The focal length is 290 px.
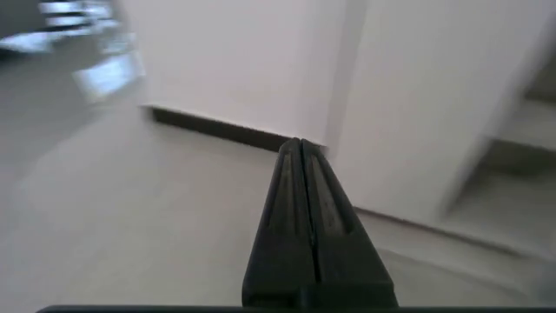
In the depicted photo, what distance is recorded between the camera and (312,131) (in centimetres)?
69.5

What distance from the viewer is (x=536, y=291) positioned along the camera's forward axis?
0.503 meters

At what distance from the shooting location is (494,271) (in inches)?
20.53

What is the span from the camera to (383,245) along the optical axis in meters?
0.574

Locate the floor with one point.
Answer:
(130,200)
